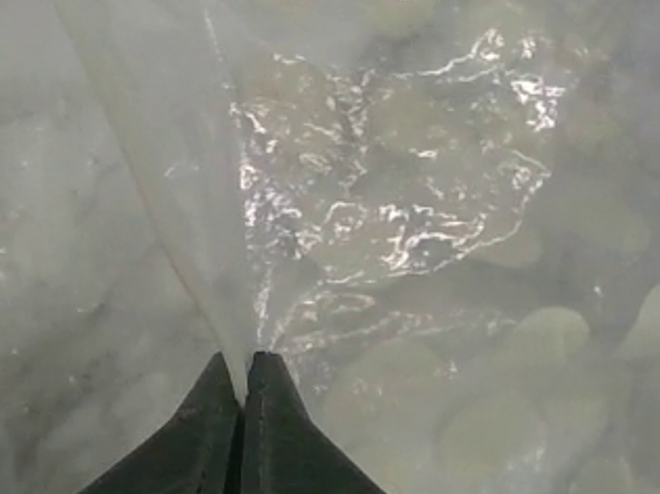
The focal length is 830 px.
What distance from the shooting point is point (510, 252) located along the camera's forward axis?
0.830 ft

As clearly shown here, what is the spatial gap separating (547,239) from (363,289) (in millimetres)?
76

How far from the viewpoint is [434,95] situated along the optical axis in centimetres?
24.7

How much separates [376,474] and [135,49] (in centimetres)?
12.4

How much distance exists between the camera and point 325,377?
0.212m

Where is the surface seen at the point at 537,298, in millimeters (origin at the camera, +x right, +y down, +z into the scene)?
(64, 16, 259)

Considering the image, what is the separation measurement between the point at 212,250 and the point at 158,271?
0.016 metres

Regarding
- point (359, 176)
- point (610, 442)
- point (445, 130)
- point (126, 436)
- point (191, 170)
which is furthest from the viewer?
point (610, 442)

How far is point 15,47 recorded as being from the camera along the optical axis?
6.99 inches

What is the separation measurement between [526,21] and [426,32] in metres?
0.048

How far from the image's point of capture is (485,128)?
257 mm

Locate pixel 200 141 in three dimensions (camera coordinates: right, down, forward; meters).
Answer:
(-0.032, -0.026, 0.203)

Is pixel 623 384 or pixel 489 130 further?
pixel 623 384

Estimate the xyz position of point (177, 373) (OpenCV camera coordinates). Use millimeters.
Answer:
(-35, 29, 188)

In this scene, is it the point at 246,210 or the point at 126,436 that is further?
the point at 246,210

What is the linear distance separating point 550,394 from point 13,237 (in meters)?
0.170

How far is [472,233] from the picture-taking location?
0.802ft

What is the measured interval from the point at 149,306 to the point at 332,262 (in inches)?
2.04

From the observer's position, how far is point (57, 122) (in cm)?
18.1

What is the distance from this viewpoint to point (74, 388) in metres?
0.174

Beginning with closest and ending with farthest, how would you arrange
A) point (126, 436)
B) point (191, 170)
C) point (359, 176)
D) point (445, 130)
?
point (126, 436)
point (191, 170)
point (359, 176)
point (445, 130)

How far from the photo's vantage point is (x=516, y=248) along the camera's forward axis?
0.837 feet

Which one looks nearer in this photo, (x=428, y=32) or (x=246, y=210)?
(x=246, y=210)
